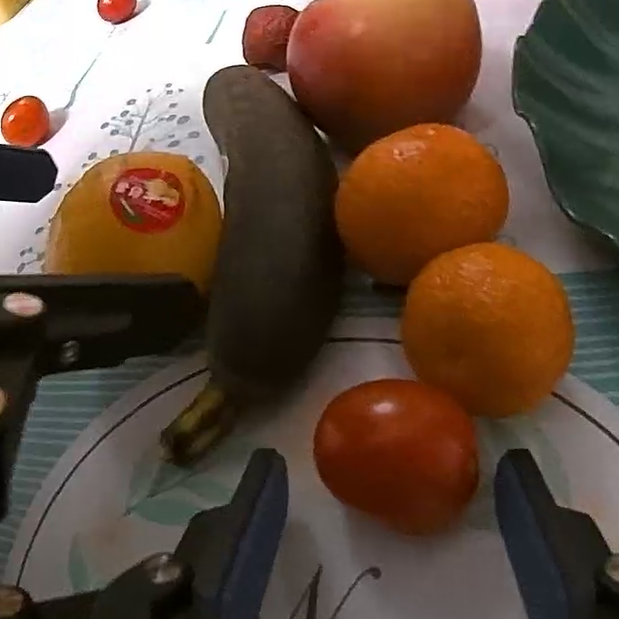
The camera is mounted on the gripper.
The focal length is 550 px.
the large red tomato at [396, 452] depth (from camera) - 107 mm
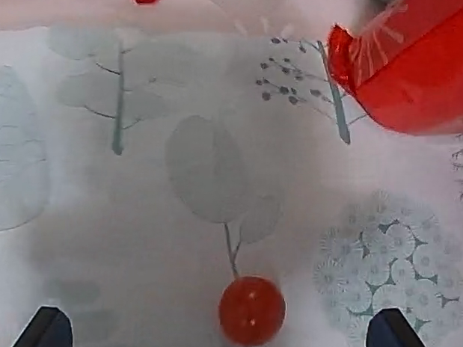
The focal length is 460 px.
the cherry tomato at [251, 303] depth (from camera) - 174 mm
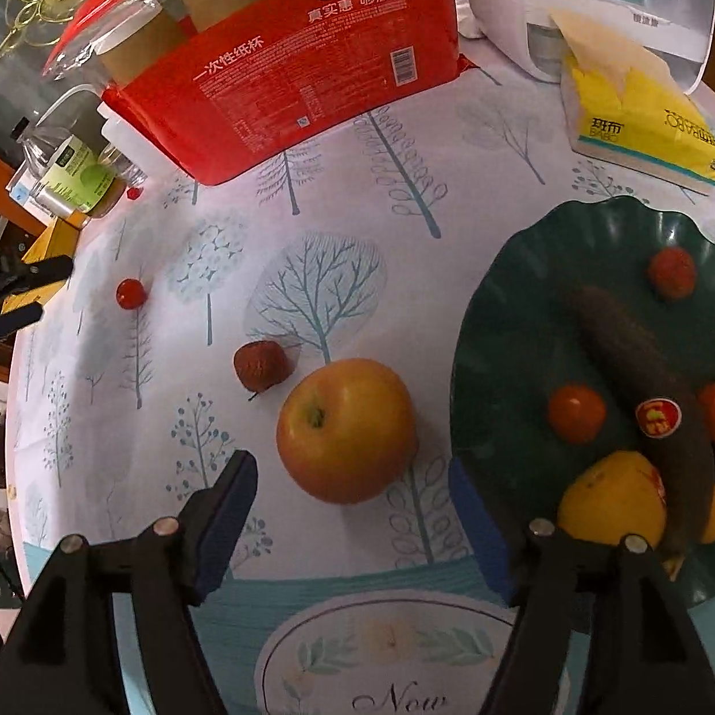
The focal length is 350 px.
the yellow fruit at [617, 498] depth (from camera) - 102 mm
